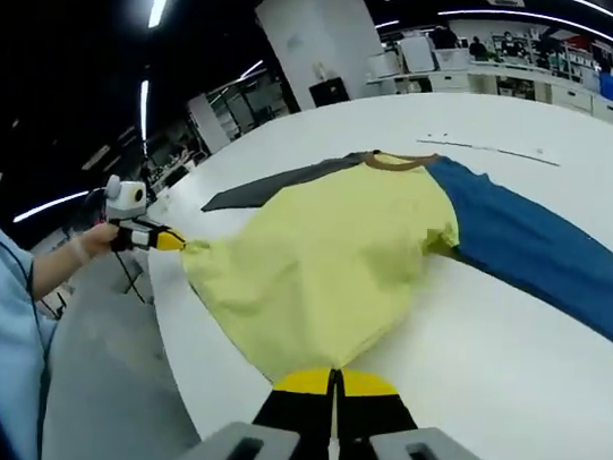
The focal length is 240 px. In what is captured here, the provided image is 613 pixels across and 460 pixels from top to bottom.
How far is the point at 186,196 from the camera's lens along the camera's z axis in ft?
2.978

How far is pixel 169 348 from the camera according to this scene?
0.259 meters

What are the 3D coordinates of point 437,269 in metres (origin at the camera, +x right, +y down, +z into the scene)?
(0.117, 0.033, 0.189)

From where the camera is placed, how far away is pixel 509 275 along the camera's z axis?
14.8 cm

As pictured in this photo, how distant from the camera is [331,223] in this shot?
26.7 cm

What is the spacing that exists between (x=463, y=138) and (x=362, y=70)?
267.8 centimetres

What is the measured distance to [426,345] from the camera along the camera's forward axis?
14.1cm

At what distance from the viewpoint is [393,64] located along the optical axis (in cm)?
192.9

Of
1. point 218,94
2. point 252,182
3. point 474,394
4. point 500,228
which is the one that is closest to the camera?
point 474,394

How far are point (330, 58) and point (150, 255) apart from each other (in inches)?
104.88

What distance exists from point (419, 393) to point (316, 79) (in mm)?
3062

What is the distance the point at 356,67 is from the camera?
232.0 centimetres

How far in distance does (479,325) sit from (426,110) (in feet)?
2.105

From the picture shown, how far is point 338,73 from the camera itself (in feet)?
7.416

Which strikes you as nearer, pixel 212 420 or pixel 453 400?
pixel 453 400

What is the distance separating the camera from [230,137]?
17.594ft

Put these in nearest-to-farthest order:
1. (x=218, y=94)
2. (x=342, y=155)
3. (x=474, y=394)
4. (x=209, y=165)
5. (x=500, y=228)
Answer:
(x=474, y=394)
(x=500, y=228)
(x=342, y=155)
(x=209, y=165)
(x=218, y=94)

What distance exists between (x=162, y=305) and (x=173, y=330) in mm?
90

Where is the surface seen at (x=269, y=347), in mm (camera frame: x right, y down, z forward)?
(-33, 95, 179)

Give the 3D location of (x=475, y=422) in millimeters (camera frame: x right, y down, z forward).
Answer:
(98, 113, 80)

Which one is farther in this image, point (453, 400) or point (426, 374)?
point (426, 374)

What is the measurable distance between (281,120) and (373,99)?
24.82 inches
